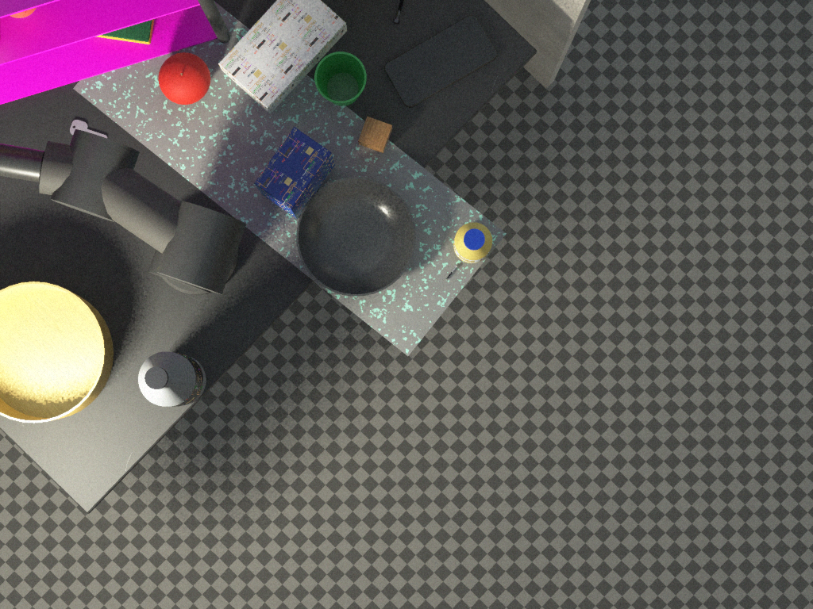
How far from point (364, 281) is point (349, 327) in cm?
72.1

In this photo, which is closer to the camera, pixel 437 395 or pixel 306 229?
pixel 306 229

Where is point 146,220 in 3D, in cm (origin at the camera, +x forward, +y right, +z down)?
(283.8, -34.8, -11.3)

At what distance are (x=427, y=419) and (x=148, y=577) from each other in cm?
57.5

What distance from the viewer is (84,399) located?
3.00 metres

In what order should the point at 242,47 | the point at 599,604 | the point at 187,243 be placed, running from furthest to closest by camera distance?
the point at 599,604, the point at 242,47, the point at 187,243

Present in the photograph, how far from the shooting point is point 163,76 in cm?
307.5

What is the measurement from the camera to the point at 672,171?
12.582 ft

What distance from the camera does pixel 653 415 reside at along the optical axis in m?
3.81

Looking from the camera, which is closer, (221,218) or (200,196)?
(221,218)

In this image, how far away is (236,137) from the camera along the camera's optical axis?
123.26 inches

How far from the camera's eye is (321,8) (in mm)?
3073

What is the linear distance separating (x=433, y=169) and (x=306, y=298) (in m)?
0.33

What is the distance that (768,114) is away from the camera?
384.0 cm

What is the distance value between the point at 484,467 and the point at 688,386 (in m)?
0.40

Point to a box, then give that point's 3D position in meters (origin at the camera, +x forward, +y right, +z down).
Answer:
(295, 172), at (2.964, -0.155, -0.185)

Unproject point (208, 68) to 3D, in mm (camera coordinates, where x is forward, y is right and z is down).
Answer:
(3135, -293, -349)

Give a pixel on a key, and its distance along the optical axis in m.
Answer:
[83, 127], 3.128 m

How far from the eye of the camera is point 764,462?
3811 mm
